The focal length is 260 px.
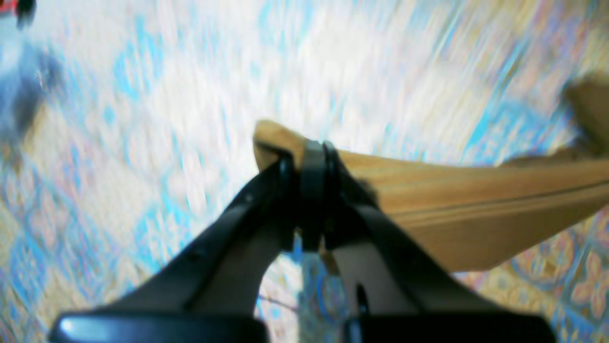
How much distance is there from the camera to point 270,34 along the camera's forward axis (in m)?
0.396

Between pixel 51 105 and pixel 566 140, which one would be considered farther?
pixel 51 105

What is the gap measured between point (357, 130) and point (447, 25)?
0.192 meters

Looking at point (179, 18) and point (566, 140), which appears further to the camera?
point (179, 18)

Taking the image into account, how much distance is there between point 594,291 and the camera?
29.7cm

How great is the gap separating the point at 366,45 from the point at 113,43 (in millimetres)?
431

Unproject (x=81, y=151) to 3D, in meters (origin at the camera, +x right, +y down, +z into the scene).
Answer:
(-0.382, -0.038, 0.427)

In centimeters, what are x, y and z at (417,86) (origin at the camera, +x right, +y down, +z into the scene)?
(14.8, -12.0, 35.5)

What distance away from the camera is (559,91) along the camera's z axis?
12.79 inches

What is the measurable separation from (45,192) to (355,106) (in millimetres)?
530

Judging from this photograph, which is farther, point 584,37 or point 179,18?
point 179,18

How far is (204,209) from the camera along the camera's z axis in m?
0.379

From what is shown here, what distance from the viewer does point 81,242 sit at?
405mm

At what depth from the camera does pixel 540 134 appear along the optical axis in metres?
0.324

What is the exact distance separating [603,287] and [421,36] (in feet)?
1.254

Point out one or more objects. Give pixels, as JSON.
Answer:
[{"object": "t-shirt", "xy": [476, 204]}]

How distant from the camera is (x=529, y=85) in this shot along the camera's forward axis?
0.333 metres

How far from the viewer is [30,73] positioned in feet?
1.537
